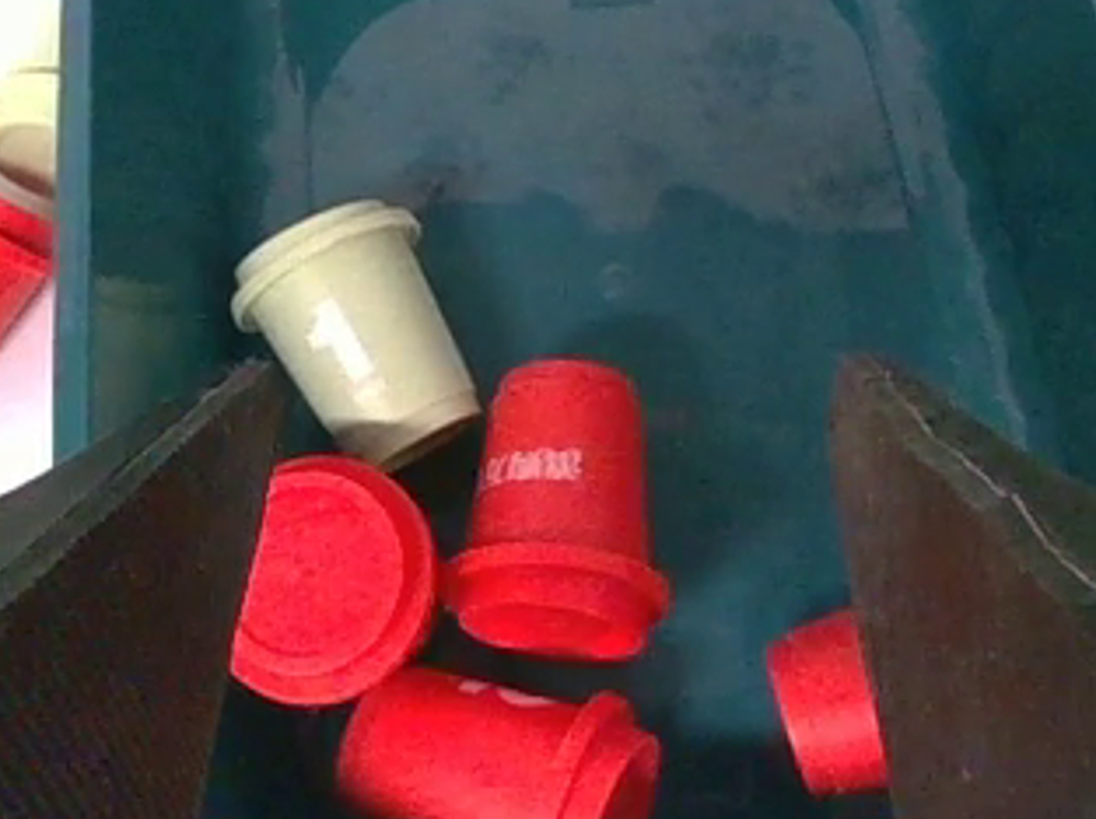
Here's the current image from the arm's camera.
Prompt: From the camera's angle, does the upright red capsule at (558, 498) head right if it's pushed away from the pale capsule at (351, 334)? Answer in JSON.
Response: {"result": "yes"}

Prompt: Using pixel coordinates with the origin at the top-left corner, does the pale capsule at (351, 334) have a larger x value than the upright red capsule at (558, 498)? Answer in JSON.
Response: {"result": "no"}

